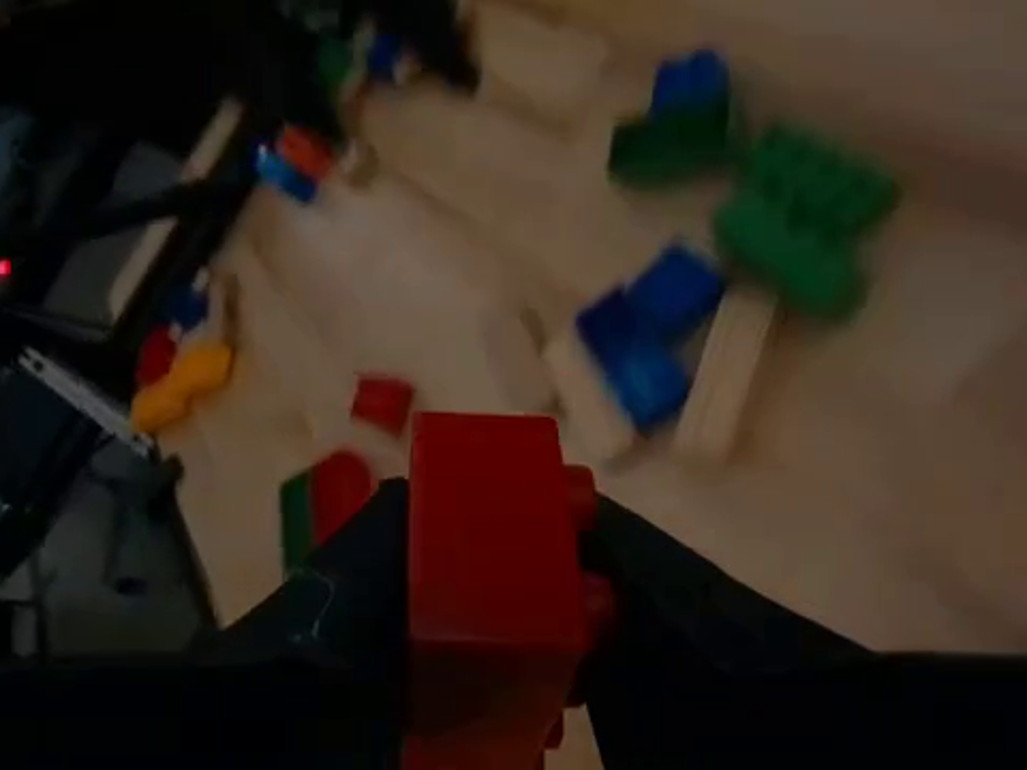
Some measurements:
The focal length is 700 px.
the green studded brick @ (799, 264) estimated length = 0.068 m
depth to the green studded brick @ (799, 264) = 0.276 m
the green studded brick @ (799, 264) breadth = 0.025 m
